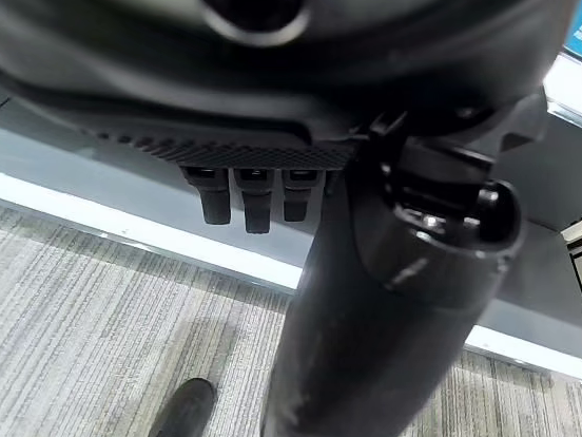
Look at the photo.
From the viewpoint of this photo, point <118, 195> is 0.451 metres away.
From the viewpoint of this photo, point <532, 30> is 0.049 metres away.
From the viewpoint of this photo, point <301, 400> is 0.083 metres away.
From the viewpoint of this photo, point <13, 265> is 0.514 metres away.
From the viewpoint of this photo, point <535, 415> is 0.649 metres away.
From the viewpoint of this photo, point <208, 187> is 0.124 metres away.
